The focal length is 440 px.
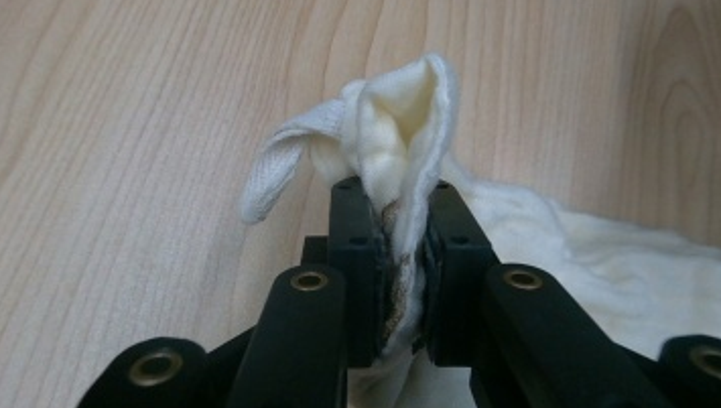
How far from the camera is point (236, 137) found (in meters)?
0.145

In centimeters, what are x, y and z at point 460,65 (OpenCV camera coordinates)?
(3.6, -5.0, 16.1)

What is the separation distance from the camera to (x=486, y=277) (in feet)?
0.247

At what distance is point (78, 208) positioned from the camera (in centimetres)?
13.2

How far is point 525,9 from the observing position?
17.4 cm

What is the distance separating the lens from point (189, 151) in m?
0.142

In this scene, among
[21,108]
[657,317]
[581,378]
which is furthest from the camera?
[21,108]

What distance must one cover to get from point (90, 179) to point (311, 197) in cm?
7.0

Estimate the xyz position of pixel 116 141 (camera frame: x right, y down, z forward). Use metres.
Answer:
(-0.078, -0.020, 0.141)

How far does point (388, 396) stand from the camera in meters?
0.098

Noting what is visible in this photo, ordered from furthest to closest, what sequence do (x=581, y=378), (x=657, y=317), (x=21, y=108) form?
1. (x=21, y=108)
2. (x=657, y=317)
3. (x=581, y=378)

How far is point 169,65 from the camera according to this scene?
0.153m

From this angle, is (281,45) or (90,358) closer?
(90,358)

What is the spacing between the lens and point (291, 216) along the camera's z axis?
0.133 metres

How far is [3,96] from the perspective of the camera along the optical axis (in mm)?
144

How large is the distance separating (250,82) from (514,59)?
0.096m

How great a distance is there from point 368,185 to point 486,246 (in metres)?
0.033

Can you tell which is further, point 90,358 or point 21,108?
point 21,108

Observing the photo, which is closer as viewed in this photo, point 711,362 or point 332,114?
point 711,362

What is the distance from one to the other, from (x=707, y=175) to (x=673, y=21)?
0.068 m

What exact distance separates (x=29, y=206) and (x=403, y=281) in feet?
0.382

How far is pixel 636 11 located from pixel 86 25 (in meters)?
0.209

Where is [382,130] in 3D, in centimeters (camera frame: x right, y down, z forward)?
(0.5, -1.8, 10.7)
